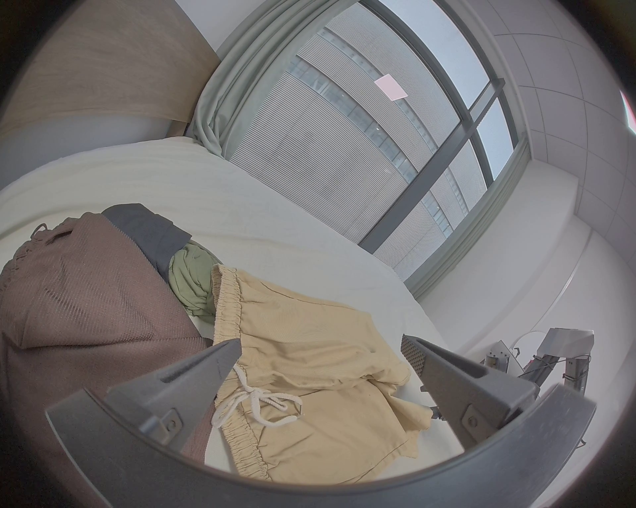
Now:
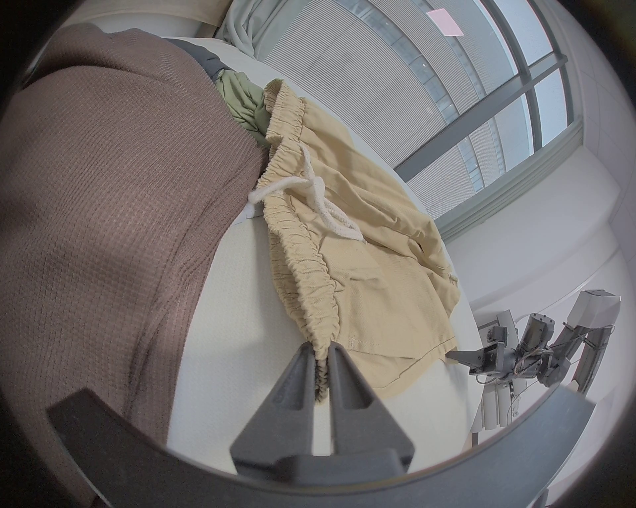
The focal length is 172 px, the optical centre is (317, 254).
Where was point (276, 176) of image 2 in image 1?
[228, 393]
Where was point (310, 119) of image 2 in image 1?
[247, 326]
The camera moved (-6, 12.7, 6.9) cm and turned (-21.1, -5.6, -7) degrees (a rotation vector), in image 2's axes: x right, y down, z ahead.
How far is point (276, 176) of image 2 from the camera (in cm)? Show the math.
Same point in image 1: (228, 393)
Lens distortion: too large to triangulate
Depth by eye ≈ 11.3 cm
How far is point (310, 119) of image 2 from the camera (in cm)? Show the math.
Same point in image 1: (247, 326)
Lens distortion: too large to triangulate
Depth by eye ≈ 13.4 cm
